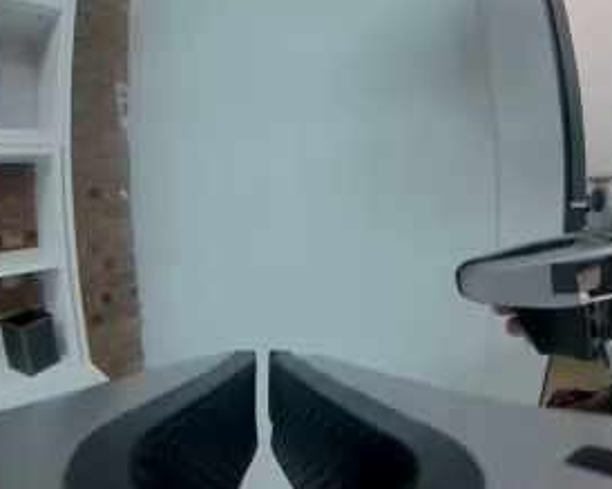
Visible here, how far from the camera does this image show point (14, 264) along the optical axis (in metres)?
0.548

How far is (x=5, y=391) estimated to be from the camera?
0.498 m

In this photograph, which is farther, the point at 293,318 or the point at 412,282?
the point at 293,318

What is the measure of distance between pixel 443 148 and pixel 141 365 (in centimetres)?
121.0

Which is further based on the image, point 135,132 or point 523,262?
point 135,132

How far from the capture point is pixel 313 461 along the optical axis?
0.312ft

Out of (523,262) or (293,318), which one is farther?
(293,318)

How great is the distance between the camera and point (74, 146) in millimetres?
846

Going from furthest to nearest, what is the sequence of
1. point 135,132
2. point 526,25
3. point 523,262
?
point 135,132 → point 526,25 → point 523,262

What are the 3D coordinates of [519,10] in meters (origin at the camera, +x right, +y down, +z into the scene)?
(0.343, -0.343, 0.409)

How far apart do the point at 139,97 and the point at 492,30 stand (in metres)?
0.970

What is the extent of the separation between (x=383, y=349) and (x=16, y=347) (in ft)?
2.445

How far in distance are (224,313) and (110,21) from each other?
3.334 feet

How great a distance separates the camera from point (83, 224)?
913mm

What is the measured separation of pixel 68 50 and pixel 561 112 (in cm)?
93.3

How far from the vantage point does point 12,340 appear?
55.2 centimetres

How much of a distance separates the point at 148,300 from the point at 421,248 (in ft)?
2.855

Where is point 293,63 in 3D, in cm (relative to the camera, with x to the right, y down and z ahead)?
(-1.8, -37.3, 63.5)

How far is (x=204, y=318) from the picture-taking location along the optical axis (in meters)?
0.906

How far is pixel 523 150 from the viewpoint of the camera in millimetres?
461

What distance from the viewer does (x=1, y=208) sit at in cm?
69.3

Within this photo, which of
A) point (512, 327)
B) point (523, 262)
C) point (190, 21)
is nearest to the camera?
point (523, 262)

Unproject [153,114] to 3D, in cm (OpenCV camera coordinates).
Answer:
(-45.7, -38.5, 89.5)
